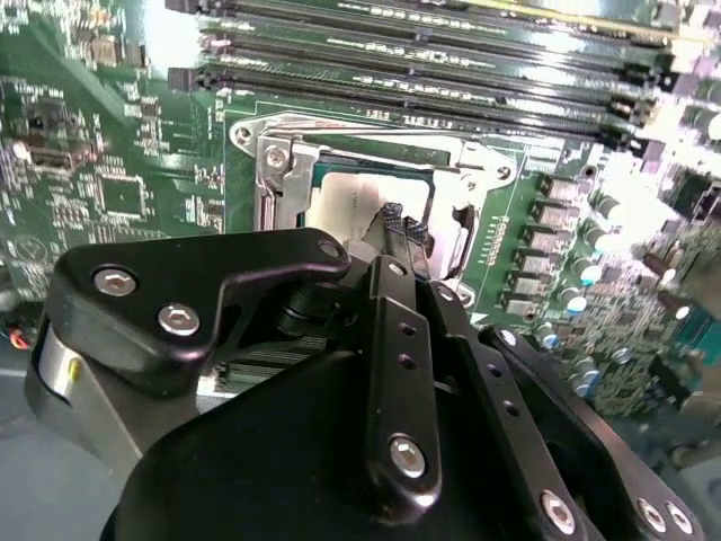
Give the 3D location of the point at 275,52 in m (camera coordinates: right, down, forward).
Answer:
(-0.026, -0.068, 0.140)

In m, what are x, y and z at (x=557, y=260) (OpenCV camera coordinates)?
(0.081, -0.003, 0.181)

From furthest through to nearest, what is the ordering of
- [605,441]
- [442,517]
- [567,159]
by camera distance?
[567,159] > [605,441] > [442,517]

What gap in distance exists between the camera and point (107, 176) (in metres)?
0.16

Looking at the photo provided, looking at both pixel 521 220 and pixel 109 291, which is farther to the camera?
pixel 521 220

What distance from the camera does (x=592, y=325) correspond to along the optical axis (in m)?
0.20

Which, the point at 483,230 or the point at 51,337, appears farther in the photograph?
the point at 483,230

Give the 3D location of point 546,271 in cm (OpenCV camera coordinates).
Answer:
(7.8, 0.1, 18.4)

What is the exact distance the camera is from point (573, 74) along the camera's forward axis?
14.4 cm

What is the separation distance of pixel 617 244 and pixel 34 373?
0.630ft

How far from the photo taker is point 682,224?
0.572ft

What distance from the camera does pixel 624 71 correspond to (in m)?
0.14

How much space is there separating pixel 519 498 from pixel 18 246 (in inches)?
7.93

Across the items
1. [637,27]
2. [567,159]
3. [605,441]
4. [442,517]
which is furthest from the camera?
[567,159]

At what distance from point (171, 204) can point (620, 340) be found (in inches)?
7.98

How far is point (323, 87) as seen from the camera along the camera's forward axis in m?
0.15

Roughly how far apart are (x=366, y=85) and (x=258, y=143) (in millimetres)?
41

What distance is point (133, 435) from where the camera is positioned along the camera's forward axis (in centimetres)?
6.3

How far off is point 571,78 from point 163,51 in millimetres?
132

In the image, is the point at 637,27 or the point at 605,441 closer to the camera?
the point at 605,441

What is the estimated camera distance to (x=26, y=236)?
176mm

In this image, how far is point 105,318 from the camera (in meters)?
0.07

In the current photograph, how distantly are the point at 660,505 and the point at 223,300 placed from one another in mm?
88
